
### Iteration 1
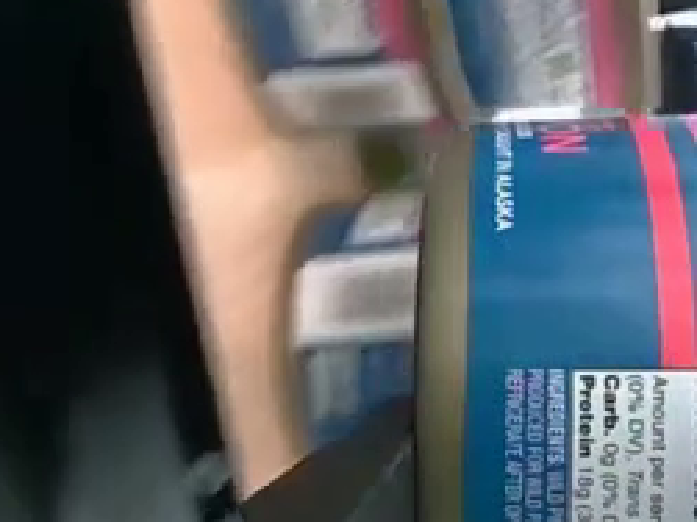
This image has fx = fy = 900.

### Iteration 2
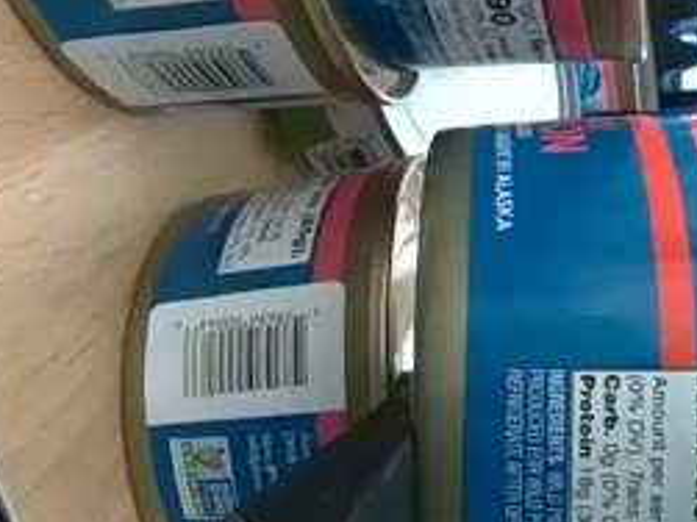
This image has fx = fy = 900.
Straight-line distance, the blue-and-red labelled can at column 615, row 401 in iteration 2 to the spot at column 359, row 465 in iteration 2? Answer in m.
0.026

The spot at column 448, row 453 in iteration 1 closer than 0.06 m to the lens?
Nope.

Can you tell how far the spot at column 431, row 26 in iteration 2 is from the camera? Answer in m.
0.126

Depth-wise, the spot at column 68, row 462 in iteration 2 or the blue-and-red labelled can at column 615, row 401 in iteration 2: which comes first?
blue-and-red labelled can at column 615, row 401 in iteration 2

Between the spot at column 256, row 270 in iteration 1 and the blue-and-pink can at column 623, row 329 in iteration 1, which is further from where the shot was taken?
spot at column 256, row 270 in iteration 1

